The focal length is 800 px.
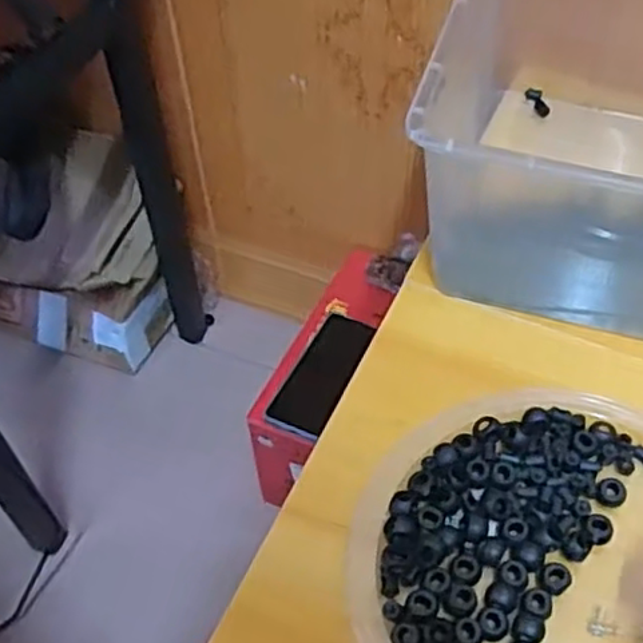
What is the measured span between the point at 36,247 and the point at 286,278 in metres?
0.327

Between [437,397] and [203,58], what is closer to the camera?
[437,397]

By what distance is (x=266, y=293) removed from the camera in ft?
3.890

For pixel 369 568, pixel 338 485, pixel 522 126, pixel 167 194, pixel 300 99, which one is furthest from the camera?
pixel 167 194

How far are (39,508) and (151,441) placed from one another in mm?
211

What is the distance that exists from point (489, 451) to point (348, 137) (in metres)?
0.515

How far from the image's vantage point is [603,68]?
2.177 feet

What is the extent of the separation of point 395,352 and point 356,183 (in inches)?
17.37

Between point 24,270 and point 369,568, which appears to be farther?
point 24,270

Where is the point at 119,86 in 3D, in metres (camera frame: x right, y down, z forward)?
(-0.201, -0.236, 0.868)

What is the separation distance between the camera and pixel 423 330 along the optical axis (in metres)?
0.532

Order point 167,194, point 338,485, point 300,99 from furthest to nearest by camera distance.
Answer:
point 167,194 → point 300,99 → point 338,485

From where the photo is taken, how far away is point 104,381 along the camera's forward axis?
3.633ft

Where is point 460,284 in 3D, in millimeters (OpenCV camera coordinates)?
(97, -26, 555)

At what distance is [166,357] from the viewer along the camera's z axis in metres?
1.142

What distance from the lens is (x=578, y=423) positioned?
0.473 m

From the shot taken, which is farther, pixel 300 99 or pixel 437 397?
pixel 300 99

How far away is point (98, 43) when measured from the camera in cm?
79.7

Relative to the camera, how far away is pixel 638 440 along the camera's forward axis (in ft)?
1.538

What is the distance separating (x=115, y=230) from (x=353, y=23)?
410 millimetres

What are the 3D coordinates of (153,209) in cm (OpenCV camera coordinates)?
(-20.0, -13.3, 101.2)

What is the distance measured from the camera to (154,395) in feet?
3.609

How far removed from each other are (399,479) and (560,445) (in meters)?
0.102
